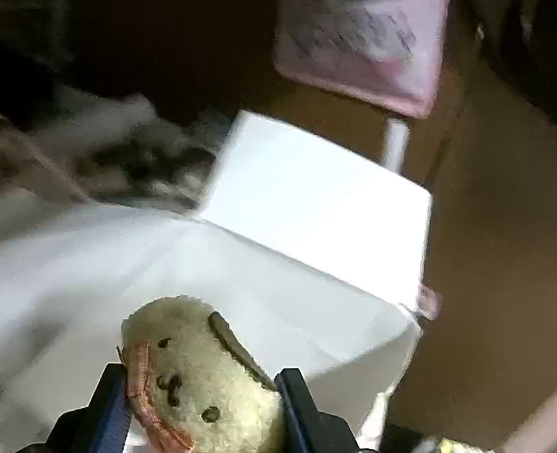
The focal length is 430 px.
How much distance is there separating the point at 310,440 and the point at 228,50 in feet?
1.676

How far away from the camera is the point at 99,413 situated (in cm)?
8.8

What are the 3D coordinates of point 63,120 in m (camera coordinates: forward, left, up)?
(0.425, 0.235, 0.126)

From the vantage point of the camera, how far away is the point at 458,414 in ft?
2.137

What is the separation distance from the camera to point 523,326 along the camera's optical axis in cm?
54.9

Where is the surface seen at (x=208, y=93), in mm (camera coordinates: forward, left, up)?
(546, 88, 179)

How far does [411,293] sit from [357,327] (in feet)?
0.132

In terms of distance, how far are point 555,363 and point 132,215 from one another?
0.661 metres

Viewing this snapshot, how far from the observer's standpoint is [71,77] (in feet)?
2.066

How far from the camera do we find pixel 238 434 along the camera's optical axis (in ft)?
0.309

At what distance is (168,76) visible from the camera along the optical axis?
1.836 feet

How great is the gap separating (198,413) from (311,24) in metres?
0.415

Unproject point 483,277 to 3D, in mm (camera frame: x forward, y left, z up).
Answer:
(536, -285, -62)

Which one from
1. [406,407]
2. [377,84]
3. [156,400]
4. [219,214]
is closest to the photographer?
[156,400]

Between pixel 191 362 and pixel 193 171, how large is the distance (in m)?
0.364

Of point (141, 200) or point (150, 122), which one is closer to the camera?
point (141, 200)

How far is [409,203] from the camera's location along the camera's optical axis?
0.250 meters

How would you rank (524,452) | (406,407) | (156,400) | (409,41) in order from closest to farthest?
1. (156,400)
2. (409,41)
3. (406,407)
4. (524,452)

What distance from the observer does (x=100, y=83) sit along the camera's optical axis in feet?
1.997

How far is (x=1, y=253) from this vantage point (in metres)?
0.190

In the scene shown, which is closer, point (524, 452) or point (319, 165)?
point (319, 165)

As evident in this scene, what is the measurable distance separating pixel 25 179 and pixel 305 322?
237 mm

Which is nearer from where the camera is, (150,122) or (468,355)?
(150,122)
